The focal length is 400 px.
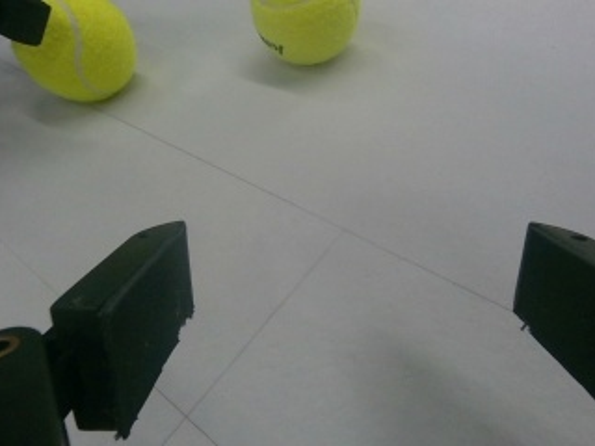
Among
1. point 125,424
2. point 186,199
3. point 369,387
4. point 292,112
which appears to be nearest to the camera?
point 125,424

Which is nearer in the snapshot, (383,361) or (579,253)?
(579,253)

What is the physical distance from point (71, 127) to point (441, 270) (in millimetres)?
232

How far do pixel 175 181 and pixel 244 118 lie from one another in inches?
2.25

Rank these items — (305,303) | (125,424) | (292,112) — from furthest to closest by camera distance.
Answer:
(292,112) → (305,303) → (125,424)

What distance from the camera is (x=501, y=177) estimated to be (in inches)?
7.12

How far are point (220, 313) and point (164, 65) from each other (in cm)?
20.8

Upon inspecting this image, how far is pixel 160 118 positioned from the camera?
24.7 cm

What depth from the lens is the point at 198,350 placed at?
0.147m

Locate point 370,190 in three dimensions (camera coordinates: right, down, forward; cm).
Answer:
(3.4, -1.5, 18.6)

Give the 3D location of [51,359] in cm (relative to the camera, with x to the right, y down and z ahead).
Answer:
(-3.8, 2.1, 6.4)

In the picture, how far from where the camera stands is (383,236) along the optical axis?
168 millimetres

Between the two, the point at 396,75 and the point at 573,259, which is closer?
the point at 573,259

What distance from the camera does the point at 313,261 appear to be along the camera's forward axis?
6.50 inches

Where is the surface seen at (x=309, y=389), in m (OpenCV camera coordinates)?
(0.004, 0.055, 0.133)

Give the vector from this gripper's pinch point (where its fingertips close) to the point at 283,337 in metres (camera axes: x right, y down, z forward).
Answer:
(-0.019, 0.033, 0.034)

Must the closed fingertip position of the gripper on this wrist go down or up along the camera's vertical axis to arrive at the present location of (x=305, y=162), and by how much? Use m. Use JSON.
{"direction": "up", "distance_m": 0.039}

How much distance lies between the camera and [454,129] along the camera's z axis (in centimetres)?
20.6

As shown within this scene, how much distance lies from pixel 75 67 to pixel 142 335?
21.7 cm

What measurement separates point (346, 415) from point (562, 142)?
16.4cm

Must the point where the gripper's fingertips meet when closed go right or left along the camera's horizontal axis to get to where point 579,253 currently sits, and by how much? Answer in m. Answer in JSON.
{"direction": "right", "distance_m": 0.043}

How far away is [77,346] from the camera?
0.207ft

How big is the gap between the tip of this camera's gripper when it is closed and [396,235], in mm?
63

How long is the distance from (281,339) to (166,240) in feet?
0.244

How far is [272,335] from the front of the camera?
147 millimetres

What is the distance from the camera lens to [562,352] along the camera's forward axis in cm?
8.4

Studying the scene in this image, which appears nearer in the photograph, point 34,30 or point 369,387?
point 369,387
